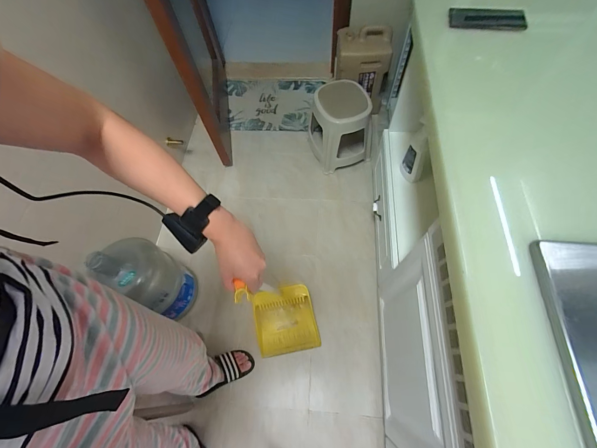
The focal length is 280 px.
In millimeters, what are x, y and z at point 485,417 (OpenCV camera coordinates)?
(268, 278, 397)

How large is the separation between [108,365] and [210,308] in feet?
2.65

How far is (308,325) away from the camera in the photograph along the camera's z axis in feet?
3.72

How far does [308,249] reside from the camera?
4.185 feet

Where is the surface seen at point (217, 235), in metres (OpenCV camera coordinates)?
(-0.121, 0.018, 0.411)

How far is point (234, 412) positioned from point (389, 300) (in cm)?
69.8

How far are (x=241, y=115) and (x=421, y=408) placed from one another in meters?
1.71

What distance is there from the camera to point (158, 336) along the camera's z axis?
0.60 metres

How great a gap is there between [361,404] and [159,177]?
105.9cm

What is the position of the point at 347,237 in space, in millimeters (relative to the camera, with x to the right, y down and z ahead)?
(239, 65, 1347)

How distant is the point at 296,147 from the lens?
1.56m

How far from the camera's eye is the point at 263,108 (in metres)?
1.76

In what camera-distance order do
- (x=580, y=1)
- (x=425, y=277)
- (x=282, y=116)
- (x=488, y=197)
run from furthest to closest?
(x=282, y=116), (x=488, y=197), (x=580, y=1), (x=425, y=277)

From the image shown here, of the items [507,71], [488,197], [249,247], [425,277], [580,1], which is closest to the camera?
[249,247]

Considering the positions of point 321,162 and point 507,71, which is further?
point 321,162

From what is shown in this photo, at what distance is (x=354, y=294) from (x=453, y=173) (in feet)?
2.69

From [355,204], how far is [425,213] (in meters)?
0.51

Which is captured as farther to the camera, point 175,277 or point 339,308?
point 339,308

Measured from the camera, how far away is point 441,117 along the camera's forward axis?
1.23 meters

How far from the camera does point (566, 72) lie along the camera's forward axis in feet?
2.92

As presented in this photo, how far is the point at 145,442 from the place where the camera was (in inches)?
24.02

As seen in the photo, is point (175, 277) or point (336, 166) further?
point (336, 166)

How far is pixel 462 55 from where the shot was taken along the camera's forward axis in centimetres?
95.1
